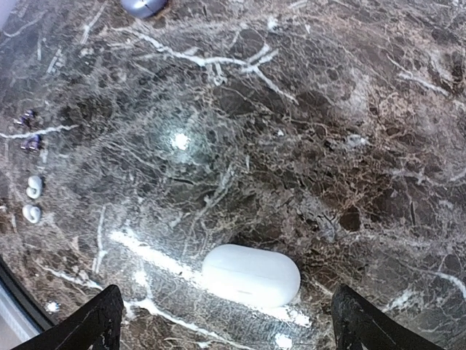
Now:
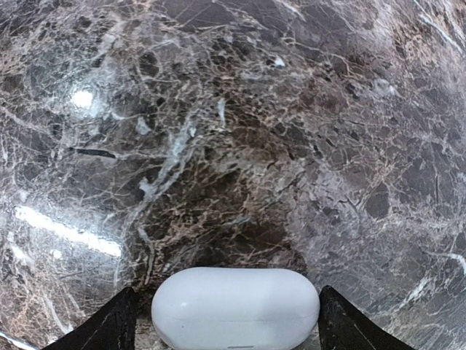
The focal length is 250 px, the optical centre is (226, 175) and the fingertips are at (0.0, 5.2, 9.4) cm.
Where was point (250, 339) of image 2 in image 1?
[250, 287]
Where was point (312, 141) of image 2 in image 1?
[298, 179]
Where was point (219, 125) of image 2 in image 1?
[246, 170]
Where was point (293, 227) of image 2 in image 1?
[286, 229]
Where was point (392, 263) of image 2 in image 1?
[368, 268]
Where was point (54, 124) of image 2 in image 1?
[162, 164]
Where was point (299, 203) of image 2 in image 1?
[290, 215]
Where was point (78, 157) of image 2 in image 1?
[174, 182]
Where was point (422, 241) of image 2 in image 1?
[400, 255]
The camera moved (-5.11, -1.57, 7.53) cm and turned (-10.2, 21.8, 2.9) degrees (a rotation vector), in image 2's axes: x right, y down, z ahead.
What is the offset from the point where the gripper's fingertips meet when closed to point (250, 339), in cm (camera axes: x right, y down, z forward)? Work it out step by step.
Match in image 1: (250, 287)
Lens distortion: too large to triangulate
Depth ≈ 7.6 cm
Right of the camera ≈ 0.9 cm
Down from the camera ≈ 5.8 cm
From the fingertips = (right, down, depth) - fingertips = (0.9, 5.8, 7.6) - (0.0, 5.2, 9.4) = (0.9, 0.6, -1.8) cm
Between the fingers? yes
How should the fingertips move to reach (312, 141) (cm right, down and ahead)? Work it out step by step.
Match in image 1: (298, 179)
Lens distortion: small
Corrected for the turn = (298, 179) rotated by (10.2, -21.8, -2.9) degrees = (200, 133)
Shift in x = 200 - 312 = -112 px
Pixels from centre = 200 - 226 = -26 px
Depth = (focal length × move right - pixels from centre × move ahead) / shift = (250 × (-5.11) - (-26) × 7.53) / (-112) = (-1277.5 - (-195.78)) / (-112) = -1081.72 / (-112) = 9.7 cm
Right of the camera ≈ 3.5 cm
Down from the camera ≈ -1.4 cm
From the fingertips = (right, down, depth) - fingertips = (3.5, -1.4, 9.7) - (0.0, 5.2, 9.4) = (3.5, -6.6, 0.3) cm
Between the fingers? no
